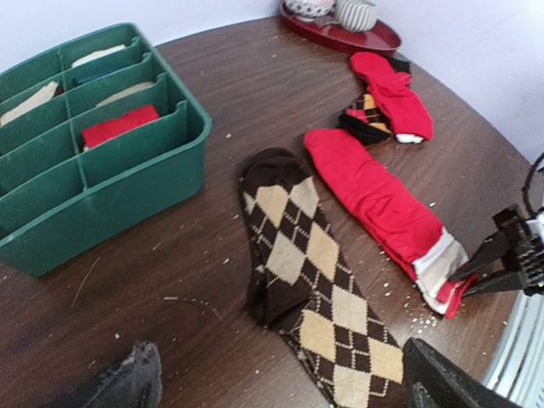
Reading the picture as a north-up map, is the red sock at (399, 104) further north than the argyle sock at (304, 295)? yes
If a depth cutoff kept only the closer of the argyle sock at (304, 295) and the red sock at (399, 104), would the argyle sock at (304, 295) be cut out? no
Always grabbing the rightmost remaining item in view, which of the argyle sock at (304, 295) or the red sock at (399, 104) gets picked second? the argyle sock
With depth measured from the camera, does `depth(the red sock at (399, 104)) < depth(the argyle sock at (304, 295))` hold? no
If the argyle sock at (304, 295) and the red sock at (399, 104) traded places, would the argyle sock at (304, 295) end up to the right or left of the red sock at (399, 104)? right
